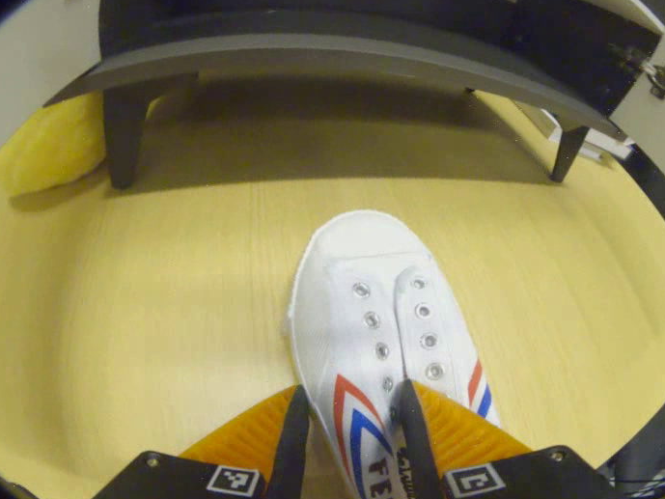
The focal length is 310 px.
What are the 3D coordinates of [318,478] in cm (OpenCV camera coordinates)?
(-1.0, 13.6, 11.9)

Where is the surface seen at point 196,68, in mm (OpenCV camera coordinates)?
(-74, -110, 125)

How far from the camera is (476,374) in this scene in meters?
0.14

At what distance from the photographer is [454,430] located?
0.09 m

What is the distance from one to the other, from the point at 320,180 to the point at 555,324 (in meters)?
0.23

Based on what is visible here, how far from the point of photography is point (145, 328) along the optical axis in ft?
0.52

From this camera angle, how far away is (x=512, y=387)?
0.520ft

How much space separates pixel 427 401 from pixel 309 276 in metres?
0.09

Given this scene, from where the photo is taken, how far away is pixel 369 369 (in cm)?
13.4

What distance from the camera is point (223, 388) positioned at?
14.5 centimetres

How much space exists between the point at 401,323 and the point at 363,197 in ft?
0.41

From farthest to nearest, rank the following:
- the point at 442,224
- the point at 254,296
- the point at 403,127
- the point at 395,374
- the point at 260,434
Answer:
the point at 403,127
the point at 442,224
the point at 254,296
the point at 395,374
the point at 260,434

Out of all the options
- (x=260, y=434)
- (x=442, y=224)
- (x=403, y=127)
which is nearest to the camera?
(x=260, y=434)

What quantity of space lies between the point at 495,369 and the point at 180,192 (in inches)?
10.61

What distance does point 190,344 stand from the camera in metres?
0.16

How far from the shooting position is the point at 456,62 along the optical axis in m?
0.15

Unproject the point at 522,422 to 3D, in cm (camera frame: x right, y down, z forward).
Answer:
(12.4, 12.9, 14.3)

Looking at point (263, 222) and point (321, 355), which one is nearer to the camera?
point (321, 355)

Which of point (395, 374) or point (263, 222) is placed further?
point (263, 222)

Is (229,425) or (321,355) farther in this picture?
(321,355)

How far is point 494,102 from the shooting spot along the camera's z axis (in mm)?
414

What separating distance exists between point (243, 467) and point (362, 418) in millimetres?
63

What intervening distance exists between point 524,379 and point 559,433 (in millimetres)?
64
